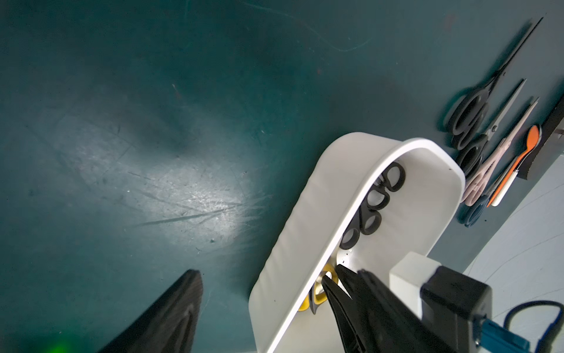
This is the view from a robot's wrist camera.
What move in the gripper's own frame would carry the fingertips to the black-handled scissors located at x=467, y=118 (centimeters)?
24.4 cm right, 3.0 cm up and 19.4 cm forward
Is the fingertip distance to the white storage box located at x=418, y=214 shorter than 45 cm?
Yes
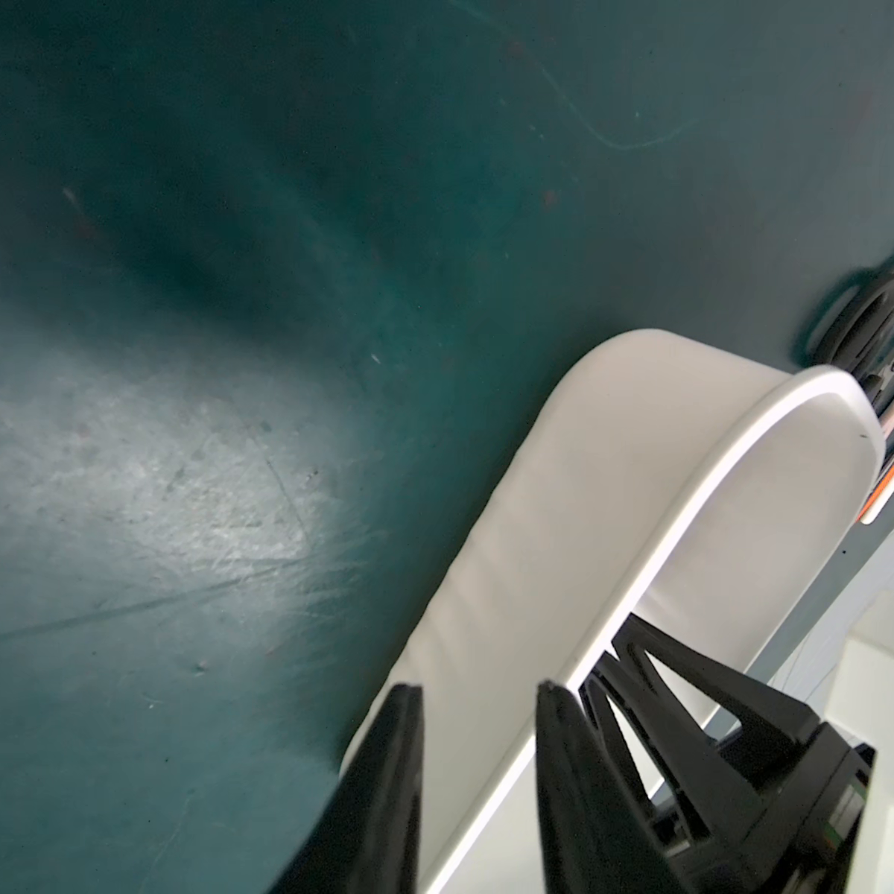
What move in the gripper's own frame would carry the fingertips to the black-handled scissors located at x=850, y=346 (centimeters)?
20.4 cm right, 0.4 cm up and 20.6 cm forward
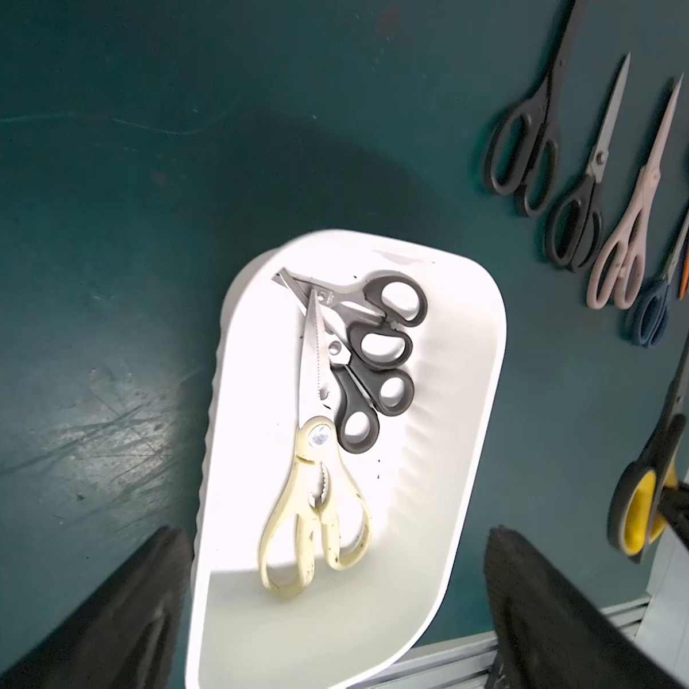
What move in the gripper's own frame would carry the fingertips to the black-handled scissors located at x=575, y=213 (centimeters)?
19.7 cm right, 2.8 cm up and 26.6 cm forward
